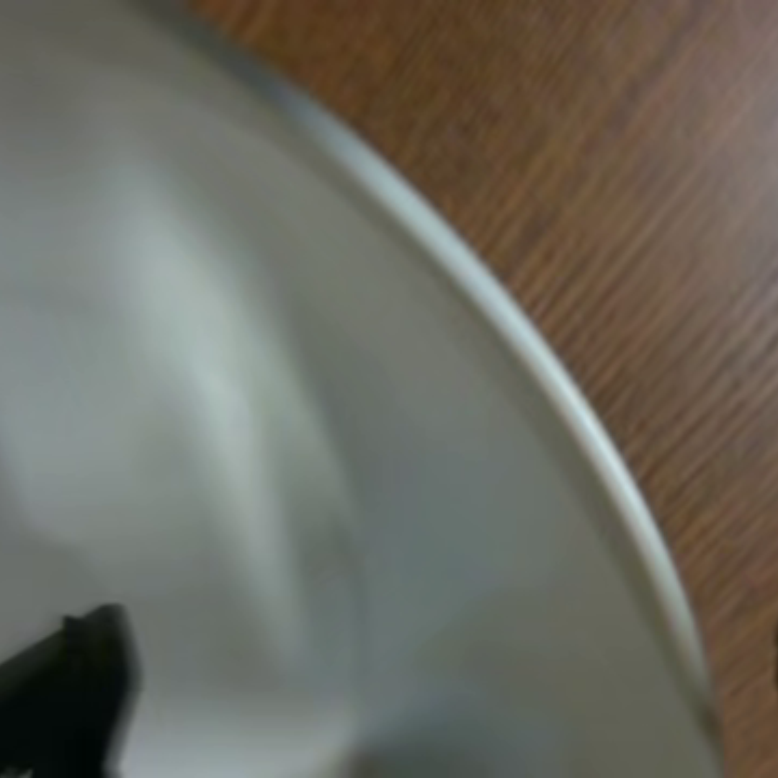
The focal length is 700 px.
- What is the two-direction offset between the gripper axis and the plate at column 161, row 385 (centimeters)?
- 4.2 cm to the left, 2.7 cm up.
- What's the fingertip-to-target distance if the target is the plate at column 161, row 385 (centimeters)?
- 5.6 cm.
